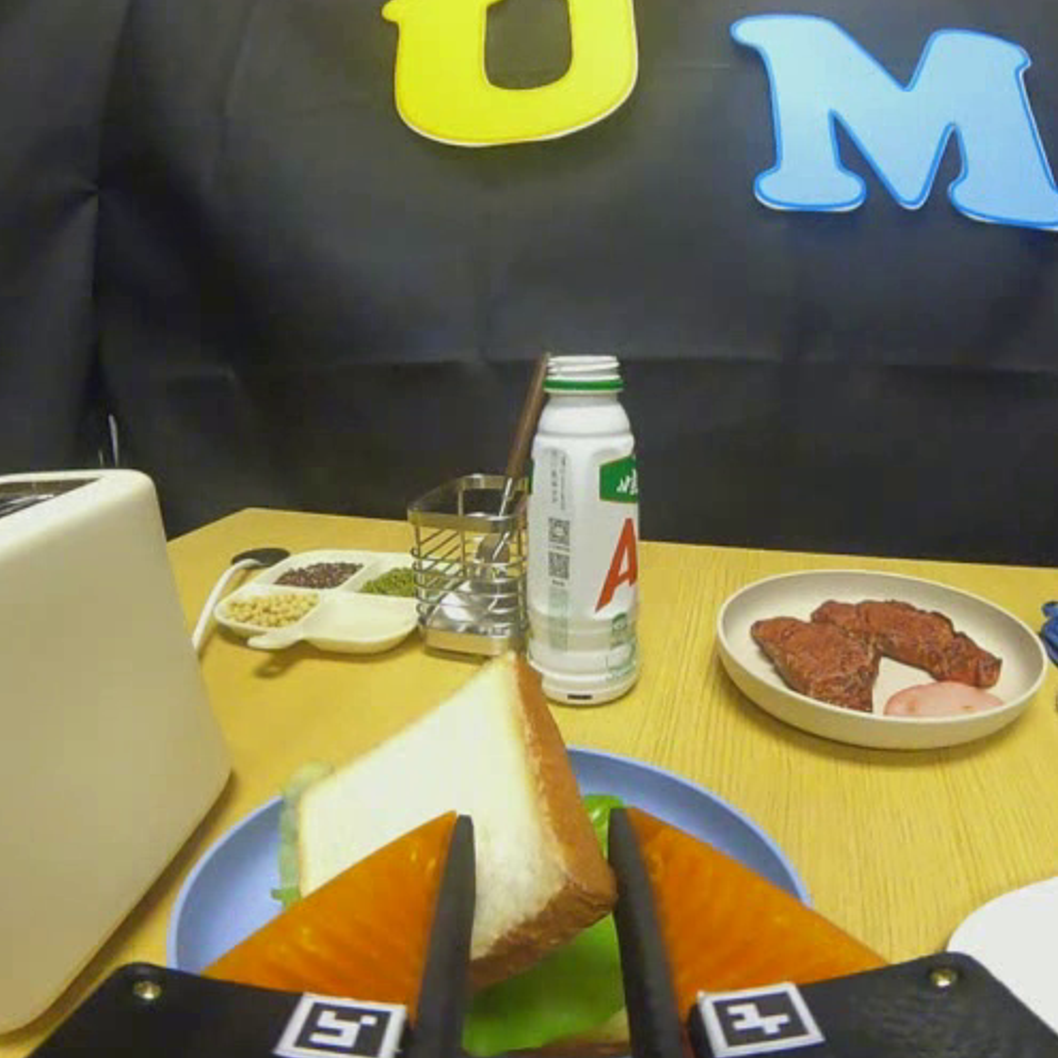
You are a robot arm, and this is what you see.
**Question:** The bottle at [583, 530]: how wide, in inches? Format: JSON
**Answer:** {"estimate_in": 2.2}

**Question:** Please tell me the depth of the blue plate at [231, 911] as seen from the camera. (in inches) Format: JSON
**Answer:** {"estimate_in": 8.0}

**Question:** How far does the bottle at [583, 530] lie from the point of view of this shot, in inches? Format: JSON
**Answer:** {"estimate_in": 13.4}

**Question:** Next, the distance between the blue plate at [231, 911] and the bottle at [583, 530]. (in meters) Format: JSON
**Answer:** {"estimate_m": 0.250}

